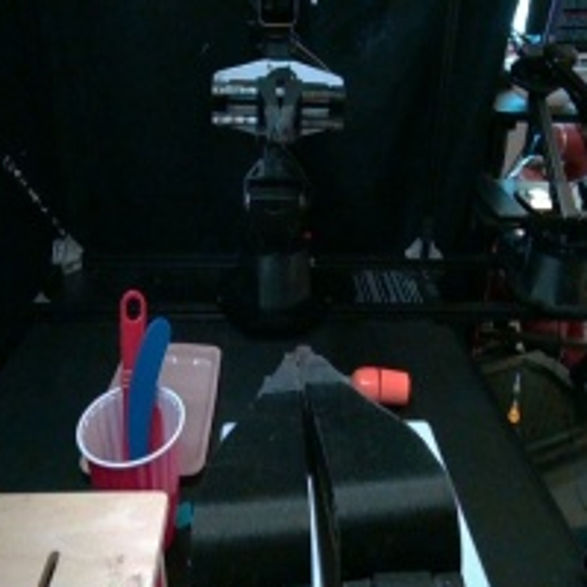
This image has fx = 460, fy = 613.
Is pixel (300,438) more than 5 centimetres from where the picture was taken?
Yes.

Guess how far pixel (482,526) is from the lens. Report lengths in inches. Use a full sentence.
The distance from the camera to pixel (482,526) is 2.8 inches.

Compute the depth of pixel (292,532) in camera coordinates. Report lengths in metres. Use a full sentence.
The distance between the lens and pixel (292,532) is 0.071 metres.

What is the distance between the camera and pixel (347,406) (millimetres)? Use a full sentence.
The range from the camera to pixel (347,406) is 103 millimetres.

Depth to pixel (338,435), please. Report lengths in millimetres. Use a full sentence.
Measured from the camera, pixel (338,435) is 92 millimetres away.

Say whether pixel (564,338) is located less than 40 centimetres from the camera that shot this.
No.

